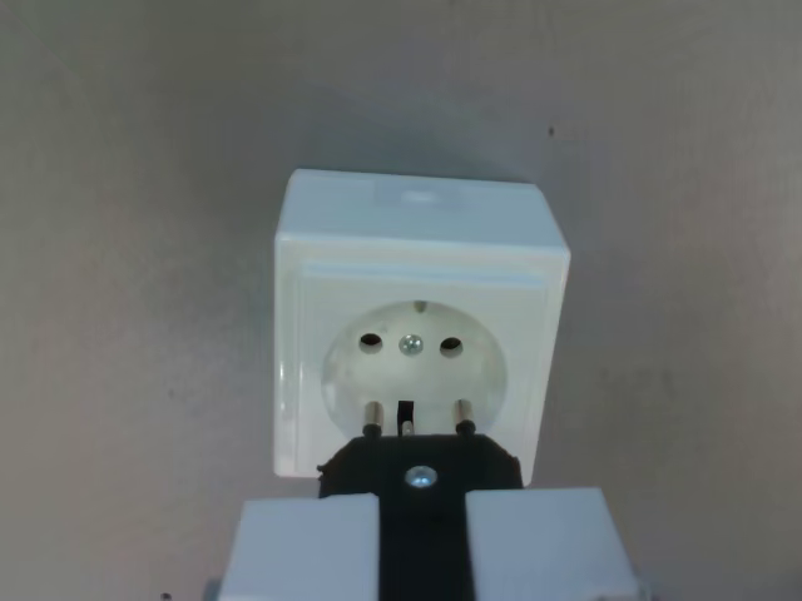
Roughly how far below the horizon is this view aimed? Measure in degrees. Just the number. 65
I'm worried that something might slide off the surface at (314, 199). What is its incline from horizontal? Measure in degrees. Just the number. 90
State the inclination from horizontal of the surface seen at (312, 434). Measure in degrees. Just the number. 1
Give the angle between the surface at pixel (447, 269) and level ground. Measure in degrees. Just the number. 27
